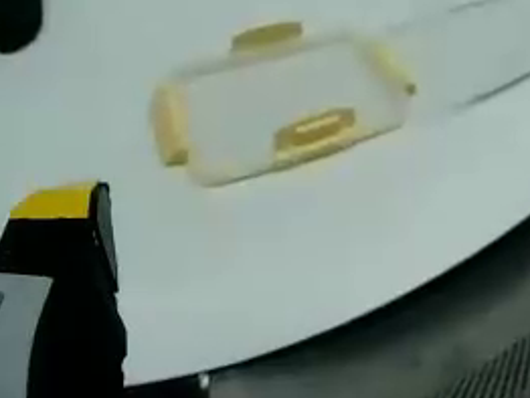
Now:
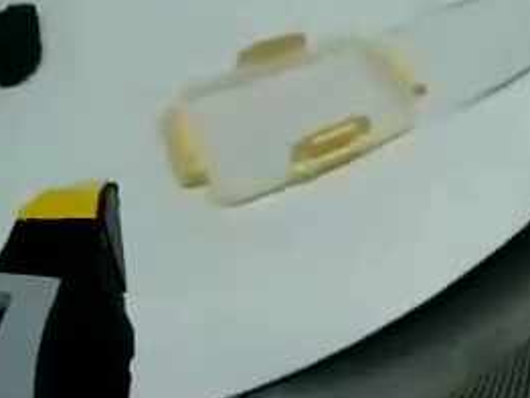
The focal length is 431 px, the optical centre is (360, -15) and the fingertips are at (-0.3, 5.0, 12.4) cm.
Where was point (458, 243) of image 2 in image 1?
[438, 242]
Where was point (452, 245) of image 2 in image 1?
[431, 243]
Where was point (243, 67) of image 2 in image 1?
[237, 52]
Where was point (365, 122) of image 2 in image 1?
[349, 115]
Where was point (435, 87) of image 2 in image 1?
[427, 88]
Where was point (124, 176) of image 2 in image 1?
[110, 155]
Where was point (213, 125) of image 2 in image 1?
[200, 106]
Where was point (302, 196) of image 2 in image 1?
[284, 183]
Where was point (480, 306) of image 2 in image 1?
[458, 305]
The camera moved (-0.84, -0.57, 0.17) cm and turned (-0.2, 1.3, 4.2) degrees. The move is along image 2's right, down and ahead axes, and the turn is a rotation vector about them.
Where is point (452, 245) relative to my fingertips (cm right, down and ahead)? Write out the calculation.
Match in image 1: (431, 243)
Lens distortion: too large to triangulate
Depth ≈ 24.1 cm
Right of the camera ≈ 6.0 cm
Down from the camera ≈ 17.1 cm
Offset = (right, down, depth) - fingertips = (6.0, 17.1, 24.1) - (-0.3, 5.0, 12.4) = (6.3, 12.1, 11.7) cm
Would the fingertips close on that exact spot? no
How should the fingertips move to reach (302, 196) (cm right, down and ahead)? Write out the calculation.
Match in image 1: (284, 183)
Lens distortion: large, but it mostly cancels out here
Without the rotation = (284, 183) rotated by (0.2, -1.3, -4.2) degrees = (289, 187)
Disparity in x = 289 - 302 = -13 px
Pixels from centre = 289 - 360 = -71 px
Depth = (focal length * move right - pixels from centre * move ahead) / disparity = (431 * (-0.84) - (-71) * 0.17) / (-13) = (-362.04 - (-12.07)) / (-13) = -349.97 / (-13) = 26.9 cm
Right of the camera ≈ -4.0 cm
Down from the camera ≈ 14.6 cm
Offset = (right, down, depth) - fingertips = (-4.0, 14.6, 26.9) - (-0.3, 5.0, 12.4) = (-3.7, 9.6, 14.5) cm
Would the fingertips close on that exact spot? no
